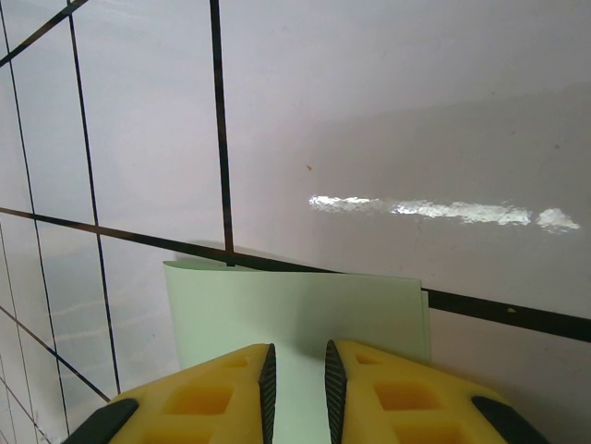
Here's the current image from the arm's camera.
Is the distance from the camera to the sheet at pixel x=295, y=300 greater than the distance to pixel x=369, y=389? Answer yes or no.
Yes.
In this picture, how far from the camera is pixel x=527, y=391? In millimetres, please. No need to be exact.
Around 66 millimetres.
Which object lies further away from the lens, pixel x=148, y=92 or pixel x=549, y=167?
Pixel x=148, y=92.
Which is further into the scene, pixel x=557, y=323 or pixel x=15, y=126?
Pixel x=15, y=126.
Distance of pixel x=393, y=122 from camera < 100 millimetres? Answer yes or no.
Yes.
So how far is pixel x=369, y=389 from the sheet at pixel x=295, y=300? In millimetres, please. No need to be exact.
Around 38 millimetres.
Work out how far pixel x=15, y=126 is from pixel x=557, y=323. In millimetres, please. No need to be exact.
Around 301 millimetres.
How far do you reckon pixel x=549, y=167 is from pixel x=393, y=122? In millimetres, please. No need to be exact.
Around 29 millimetres.
